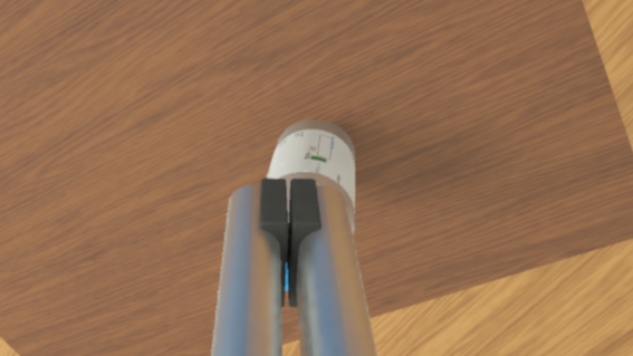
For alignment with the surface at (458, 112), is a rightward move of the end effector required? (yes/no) Yes
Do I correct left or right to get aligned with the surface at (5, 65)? left
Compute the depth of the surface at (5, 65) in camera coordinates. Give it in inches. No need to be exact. 13
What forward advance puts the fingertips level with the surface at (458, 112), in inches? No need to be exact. 7
